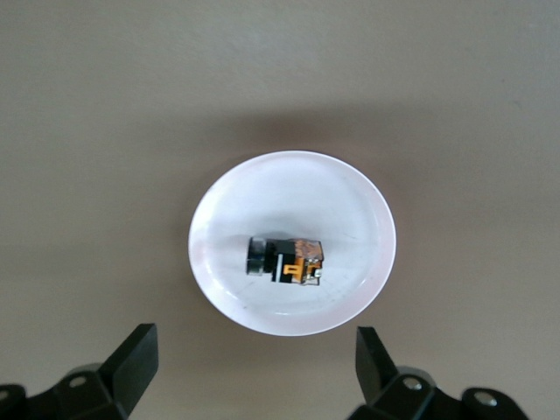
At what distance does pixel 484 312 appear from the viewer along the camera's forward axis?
13.95 inches

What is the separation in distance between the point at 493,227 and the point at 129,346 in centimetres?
32.5

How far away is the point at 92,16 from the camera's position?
25.3cm

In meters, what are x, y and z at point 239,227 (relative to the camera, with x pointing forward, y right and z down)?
(0.314, -0.040, 0.015)

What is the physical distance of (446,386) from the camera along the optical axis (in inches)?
15.36

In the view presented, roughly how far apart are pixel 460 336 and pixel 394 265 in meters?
0.12

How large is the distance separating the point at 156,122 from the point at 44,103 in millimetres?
91

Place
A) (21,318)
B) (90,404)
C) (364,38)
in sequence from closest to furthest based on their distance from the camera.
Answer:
1. (90,404)
2. (364,38)
3. (21,318)

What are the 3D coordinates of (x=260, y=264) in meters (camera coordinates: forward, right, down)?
(0.292, -0.019, 0.046)

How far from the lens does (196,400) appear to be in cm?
39.1

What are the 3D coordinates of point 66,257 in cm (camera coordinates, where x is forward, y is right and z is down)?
(32.3, -20.8, 4.4)

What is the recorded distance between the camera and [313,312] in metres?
0.34

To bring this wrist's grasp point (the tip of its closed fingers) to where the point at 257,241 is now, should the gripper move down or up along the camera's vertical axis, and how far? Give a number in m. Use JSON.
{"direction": "up", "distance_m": 0.033}

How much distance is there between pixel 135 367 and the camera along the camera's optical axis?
0.412 feet

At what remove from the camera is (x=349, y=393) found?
39.1 cm

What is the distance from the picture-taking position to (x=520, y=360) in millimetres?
378

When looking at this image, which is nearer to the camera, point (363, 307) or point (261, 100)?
point (261, 100)

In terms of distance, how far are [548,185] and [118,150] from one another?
0.39 meters

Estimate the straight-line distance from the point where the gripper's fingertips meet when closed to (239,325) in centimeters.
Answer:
20.4

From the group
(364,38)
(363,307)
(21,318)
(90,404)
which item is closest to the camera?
(90,404)

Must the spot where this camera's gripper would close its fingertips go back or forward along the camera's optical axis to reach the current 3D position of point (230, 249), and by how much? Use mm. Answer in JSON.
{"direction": "forward", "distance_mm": 158}

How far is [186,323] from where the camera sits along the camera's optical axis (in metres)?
0.35

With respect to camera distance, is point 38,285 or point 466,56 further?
point 38,285

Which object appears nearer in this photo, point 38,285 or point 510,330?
point 38,285

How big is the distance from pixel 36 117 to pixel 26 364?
27.2 cm

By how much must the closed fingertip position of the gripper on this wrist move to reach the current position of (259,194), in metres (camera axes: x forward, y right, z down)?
(0.139, -0.009, -0.075)

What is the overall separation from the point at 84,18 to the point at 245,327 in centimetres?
30.8
